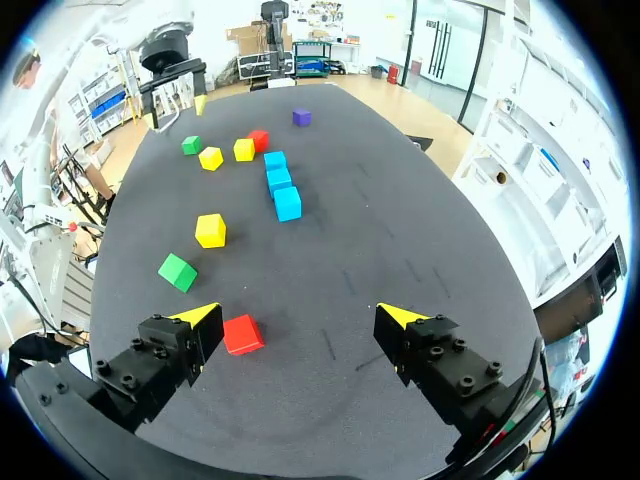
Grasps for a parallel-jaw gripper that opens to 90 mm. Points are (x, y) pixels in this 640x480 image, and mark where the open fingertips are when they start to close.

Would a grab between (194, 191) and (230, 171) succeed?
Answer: No

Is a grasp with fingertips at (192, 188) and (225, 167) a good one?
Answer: No

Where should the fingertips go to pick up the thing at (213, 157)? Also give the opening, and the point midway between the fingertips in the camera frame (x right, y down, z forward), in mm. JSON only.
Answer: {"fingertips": [[198, 172], [229, 154]], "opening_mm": 69, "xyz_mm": [-166, -125, 341]}

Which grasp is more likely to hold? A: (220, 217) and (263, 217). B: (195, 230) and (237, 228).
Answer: B

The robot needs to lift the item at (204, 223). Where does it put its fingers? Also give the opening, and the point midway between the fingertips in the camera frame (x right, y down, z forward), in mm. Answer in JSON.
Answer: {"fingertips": [[193, 241], [233, 227]], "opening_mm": 57, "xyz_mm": [-119, 2, 254]}

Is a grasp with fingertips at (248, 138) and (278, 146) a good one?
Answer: Yes

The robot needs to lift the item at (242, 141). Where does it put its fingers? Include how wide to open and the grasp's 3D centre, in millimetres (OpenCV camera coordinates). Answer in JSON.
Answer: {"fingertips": [[234, 160], [271, 140]], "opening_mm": 86, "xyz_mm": [-97, -153, 362]}

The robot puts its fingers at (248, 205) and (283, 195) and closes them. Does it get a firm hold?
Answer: No

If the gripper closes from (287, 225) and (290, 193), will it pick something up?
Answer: Yes

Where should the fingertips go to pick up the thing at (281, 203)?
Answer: [[268, 213], [306, 204]]

